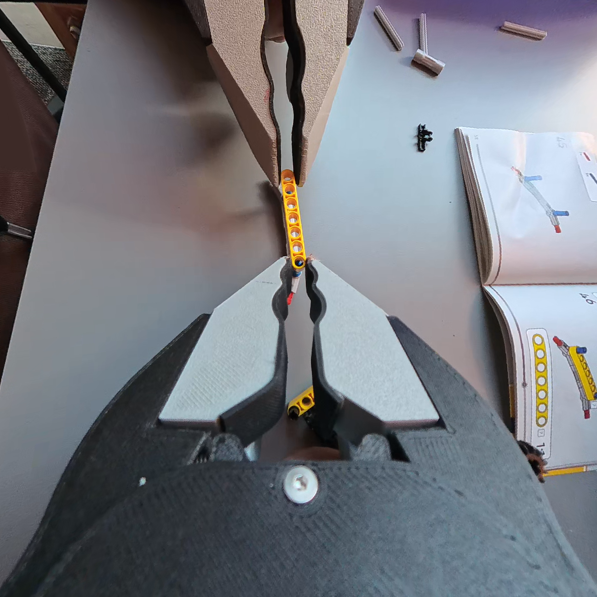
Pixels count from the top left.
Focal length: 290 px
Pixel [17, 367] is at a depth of 0.15m.
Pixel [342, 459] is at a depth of 0.16m.
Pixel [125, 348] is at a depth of 0.16m.
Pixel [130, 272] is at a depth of 0.17m.
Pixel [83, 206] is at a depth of 0.17m.
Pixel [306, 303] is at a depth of 0.18m.
